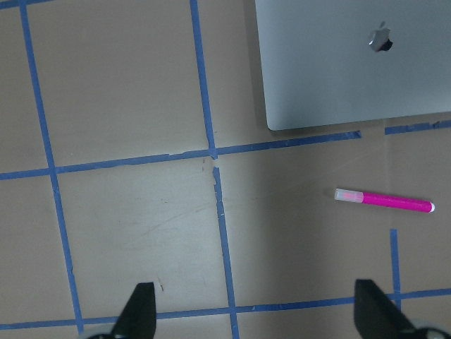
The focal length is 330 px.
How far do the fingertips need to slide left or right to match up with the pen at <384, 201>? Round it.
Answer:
20 cm to the right
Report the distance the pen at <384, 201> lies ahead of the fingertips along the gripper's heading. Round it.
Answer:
29 cm
